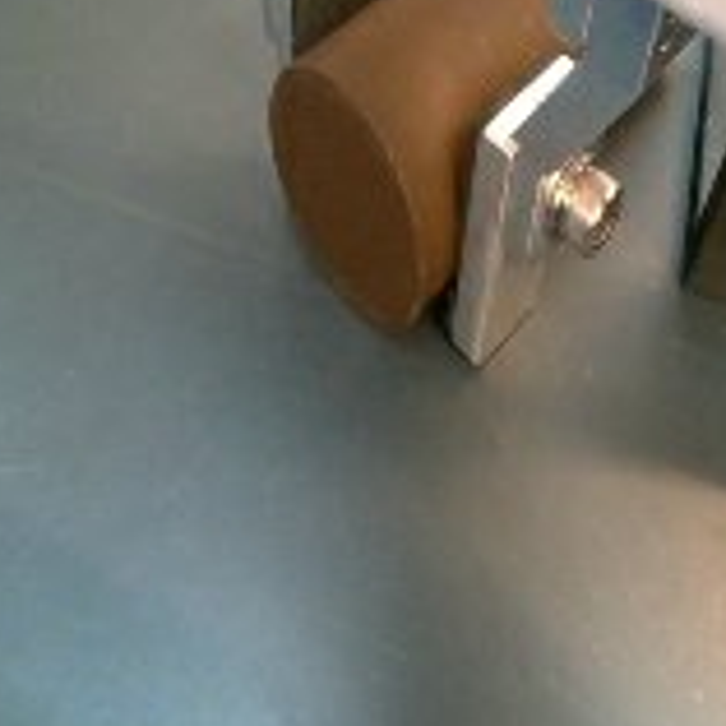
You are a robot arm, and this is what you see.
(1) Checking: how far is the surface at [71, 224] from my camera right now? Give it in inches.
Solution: 6.2 inches
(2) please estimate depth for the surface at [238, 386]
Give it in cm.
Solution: 13.8 centimetres
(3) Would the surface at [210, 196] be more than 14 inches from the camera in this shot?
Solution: no
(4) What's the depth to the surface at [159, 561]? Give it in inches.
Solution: 4.8 inches
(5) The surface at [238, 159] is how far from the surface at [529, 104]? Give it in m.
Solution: 0.074 metres
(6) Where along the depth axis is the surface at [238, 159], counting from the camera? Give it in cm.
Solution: 16.6 centimetres
